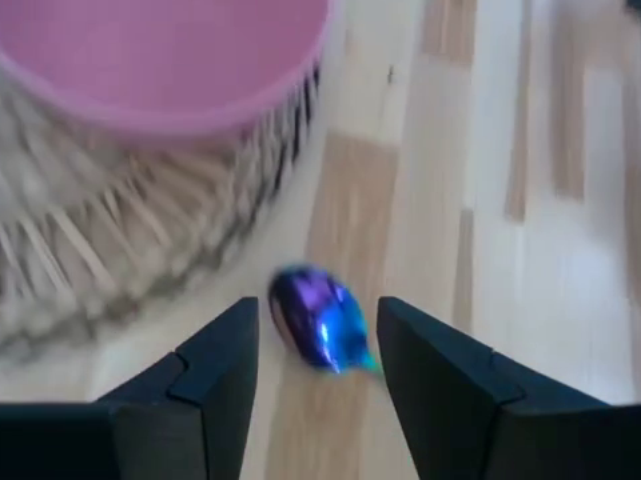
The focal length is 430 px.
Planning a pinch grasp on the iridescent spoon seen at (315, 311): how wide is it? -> approximately 4.2 centimetres
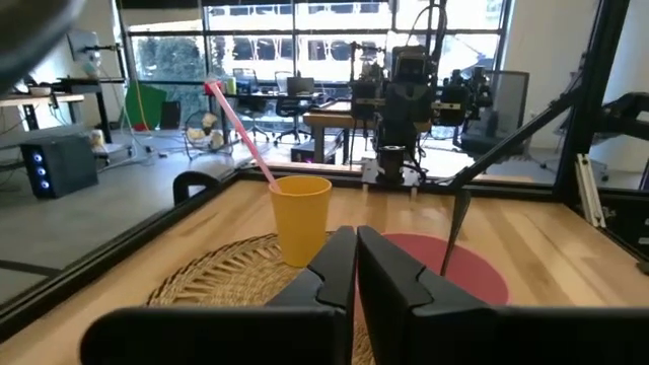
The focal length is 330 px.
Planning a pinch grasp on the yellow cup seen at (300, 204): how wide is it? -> approximately 6.4 centimetres
